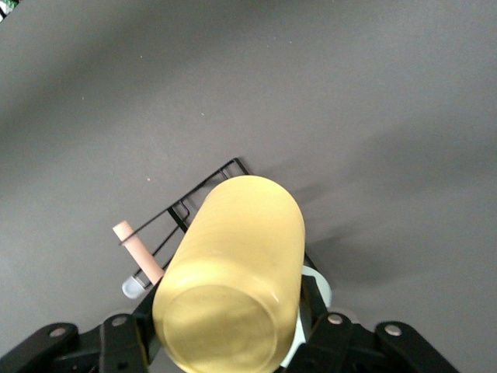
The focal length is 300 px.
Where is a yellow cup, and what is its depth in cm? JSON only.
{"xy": [225, 310], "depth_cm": 11.0}
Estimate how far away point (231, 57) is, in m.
0.370
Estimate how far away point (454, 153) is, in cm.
34.3
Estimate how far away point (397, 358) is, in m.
0.092
